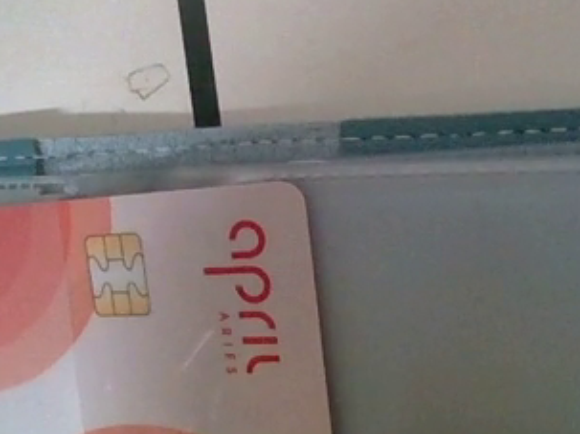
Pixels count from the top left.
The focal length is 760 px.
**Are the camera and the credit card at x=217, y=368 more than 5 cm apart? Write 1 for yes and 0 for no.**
1

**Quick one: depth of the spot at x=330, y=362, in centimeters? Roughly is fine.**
Approximately 10 cm.

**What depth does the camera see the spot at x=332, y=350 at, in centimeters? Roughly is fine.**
Approximately 10 cm.

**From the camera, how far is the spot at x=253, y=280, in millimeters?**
Approximately 96 mm.

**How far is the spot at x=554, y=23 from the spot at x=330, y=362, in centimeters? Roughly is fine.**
Approximately 5 cm.

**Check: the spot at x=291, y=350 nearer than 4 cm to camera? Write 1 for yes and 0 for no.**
0

